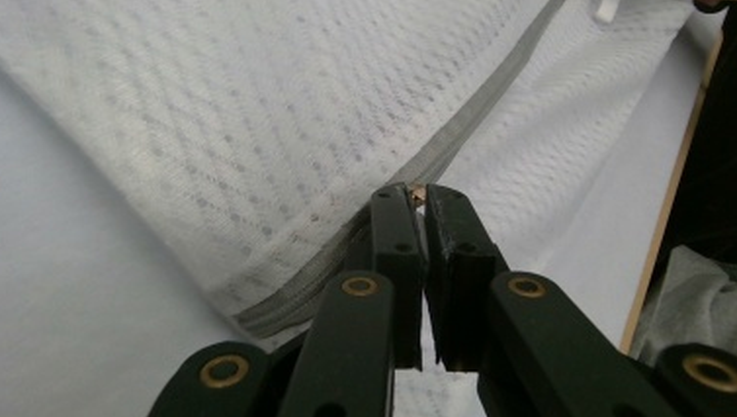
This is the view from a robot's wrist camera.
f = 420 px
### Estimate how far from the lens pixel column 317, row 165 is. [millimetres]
It's 121 mm away.

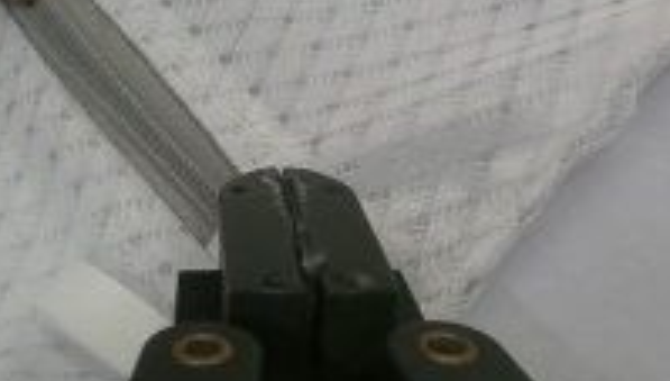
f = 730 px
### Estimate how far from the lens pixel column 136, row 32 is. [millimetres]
It's 136 mm away.

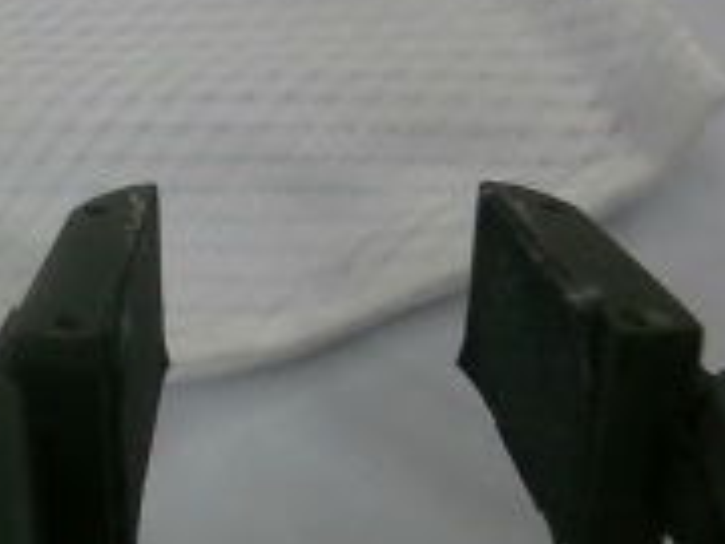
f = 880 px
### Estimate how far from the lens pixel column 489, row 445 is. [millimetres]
It's 146 mm away.

